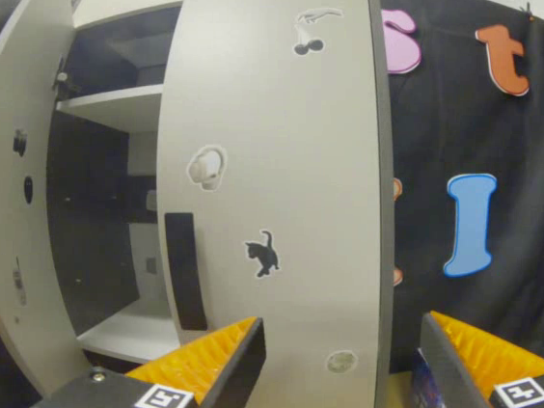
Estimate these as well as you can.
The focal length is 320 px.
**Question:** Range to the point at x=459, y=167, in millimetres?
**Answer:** Around 649 mm

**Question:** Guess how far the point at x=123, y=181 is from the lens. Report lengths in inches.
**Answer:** Around 25 in

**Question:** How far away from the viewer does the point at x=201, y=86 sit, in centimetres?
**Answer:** Around 34 cm

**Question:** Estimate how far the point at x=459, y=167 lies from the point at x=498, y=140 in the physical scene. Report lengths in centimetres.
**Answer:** Around 15 cm

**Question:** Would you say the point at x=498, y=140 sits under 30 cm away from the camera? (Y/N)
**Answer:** N

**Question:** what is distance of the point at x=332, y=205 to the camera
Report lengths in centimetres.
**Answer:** Around 35 cm

